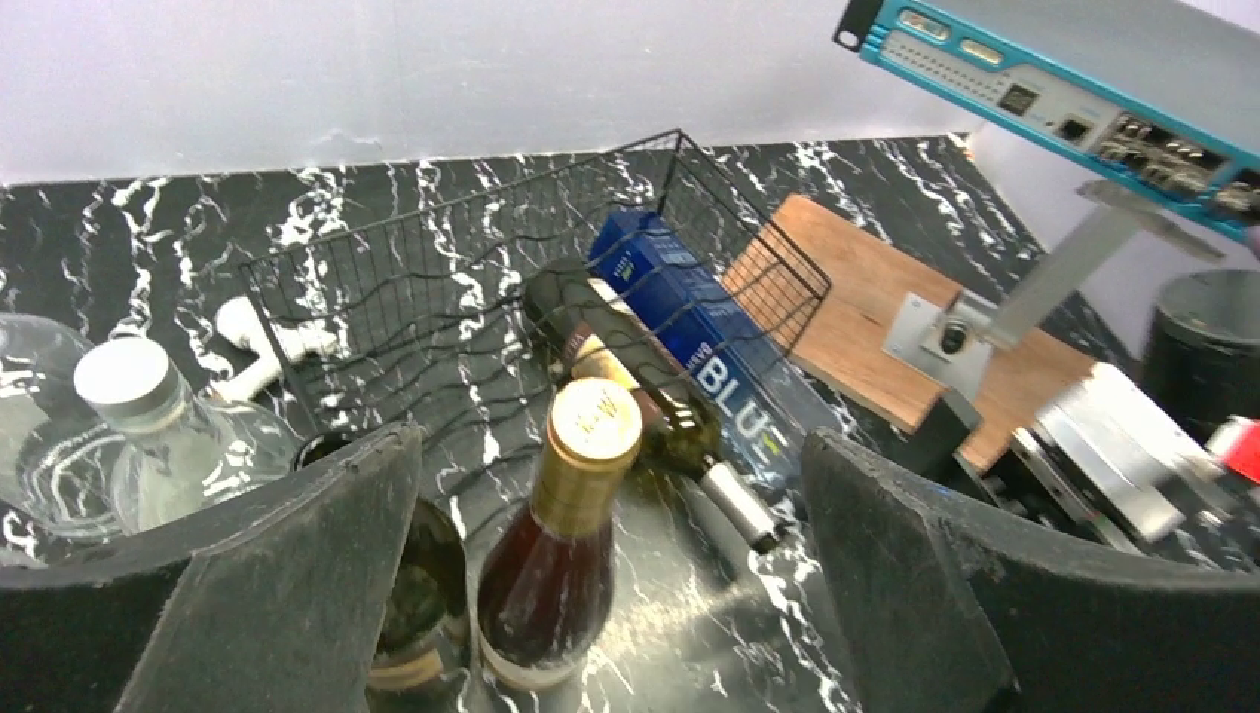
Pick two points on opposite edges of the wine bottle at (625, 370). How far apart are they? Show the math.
Physical size ≈ 28.9 cm
Opposite edges: (539, 270), (774, 544)
Apparent size = √((774 − 539)² + (544 − 270)²) = 361 px
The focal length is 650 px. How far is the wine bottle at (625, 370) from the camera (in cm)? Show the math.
Depth = focal length × physical size ÷ apparent size = 650 × 28.9 ÷ 361 = 52.0 cm
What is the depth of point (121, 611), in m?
0.06
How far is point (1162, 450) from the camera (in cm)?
22.6
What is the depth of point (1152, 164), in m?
0.36
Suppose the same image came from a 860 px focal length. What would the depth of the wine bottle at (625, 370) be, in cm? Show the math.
Depth = focal length × physical size ÷ apparent size = 860 × 28.9 ÷ 361 = 68.8 cm
